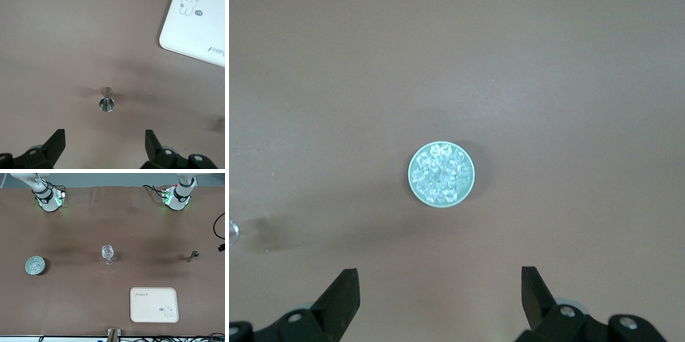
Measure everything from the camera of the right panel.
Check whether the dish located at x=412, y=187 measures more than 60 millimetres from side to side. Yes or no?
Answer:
Yes.
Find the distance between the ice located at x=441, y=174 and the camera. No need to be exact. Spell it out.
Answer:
Five hundred seventy-six millimetres.
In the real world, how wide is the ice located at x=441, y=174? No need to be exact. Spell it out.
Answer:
One hundred fifteen millimetres.
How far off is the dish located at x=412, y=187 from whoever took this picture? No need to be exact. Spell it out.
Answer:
Five hundred sixty-four millimetres.
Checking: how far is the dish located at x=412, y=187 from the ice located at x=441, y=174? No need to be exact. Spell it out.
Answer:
Sixty-four millimetres.
